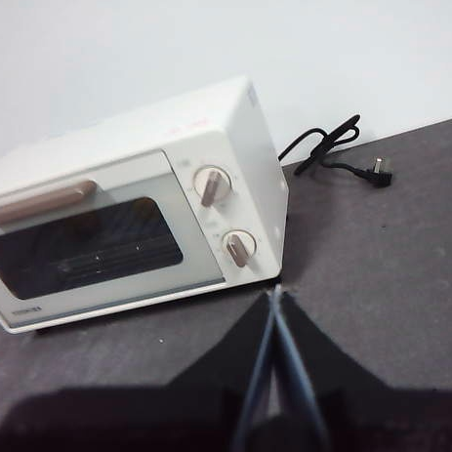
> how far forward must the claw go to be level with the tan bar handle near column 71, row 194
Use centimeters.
29.1 centimeters.
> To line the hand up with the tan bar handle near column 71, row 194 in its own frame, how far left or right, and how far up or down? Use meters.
0.192 meters to the left, 0.058 meters down.
